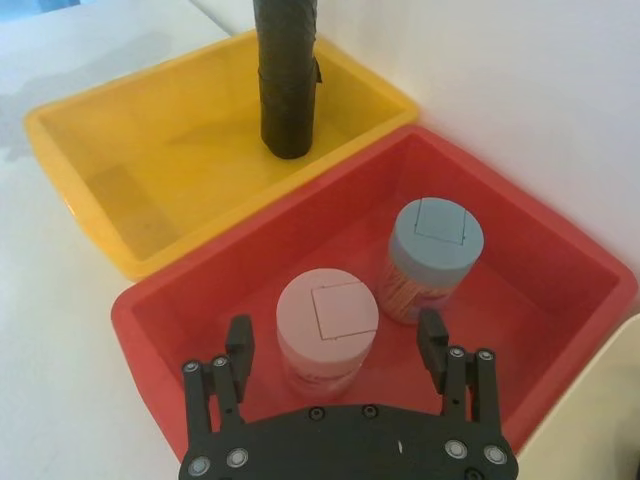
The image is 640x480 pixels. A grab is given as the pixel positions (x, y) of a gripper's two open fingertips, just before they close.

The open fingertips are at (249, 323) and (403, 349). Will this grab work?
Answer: Yes

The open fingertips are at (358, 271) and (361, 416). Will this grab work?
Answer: Yes

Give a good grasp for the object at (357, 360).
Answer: [[261, 328], [391, 342]]

